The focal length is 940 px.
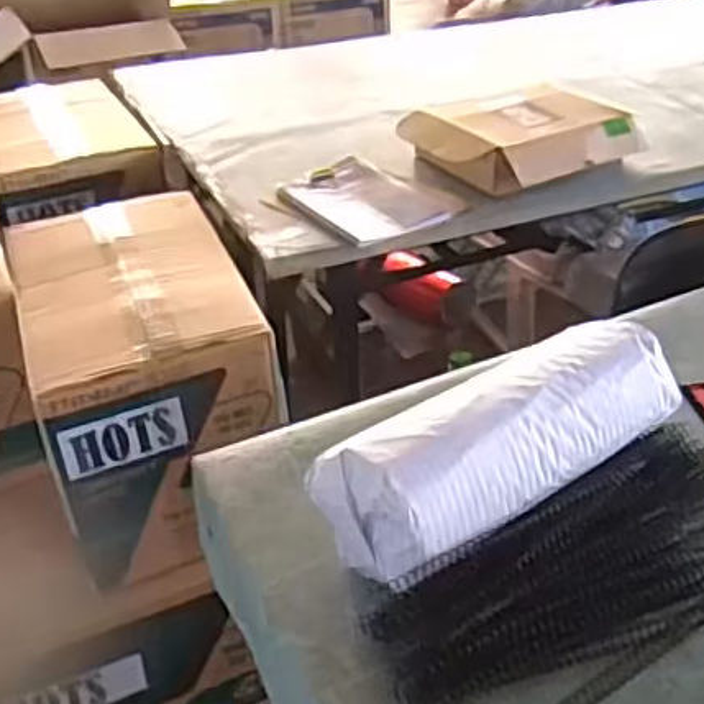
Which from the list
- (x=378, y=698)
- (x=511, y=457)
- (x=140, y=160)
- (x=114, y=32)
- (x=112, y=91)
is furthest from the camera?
(x=114, y=32)

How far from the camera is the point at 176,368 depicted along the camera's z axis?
1070 millimetres

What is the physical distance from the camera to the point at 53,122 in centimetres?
176.3

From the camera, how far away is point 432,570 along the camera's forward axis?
568 millimetres

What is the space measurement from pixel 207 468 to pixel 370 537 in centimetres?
19.0

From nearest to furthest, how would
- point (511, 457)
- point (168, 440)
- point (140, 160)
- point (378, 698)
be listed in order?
point (378, 698) → point (511, 457) → point (168, 440) → point (140, 160)

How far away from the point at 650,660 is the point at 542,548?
3.60 inches

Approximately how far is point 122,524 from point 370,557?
61.9cm

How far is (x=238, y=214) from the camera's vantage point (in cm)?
135.3

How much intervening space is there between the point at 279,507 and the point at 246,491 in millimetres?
32

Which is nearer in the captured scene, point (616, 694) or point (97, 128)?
point (616, 694)

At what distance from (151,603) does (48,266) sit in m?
0.463

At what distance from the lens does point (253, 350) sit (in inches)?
43.51

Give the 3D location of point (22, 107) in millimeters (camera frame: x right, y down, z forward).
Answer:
(-640, -476, 1839)

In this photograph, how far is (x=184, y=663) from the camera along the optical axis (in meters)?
1.281

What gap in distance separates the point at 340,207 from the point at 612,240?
523 mm

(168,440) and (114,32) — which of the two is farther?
(114,32)

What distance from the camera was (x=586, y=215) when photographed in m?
1.542

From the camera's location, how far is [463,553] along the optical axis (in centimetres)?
57.7

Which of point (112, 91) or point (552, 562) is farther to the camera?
point (112, 91)

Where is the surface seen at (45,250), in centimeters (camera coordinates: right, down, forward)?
(-42.5, -14.2, 132.3)

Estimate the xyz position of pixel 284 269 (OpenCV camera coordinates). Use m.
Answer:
(-0.089, -0.109, 1.253)

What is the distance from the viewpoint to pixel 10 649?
1.194 meters
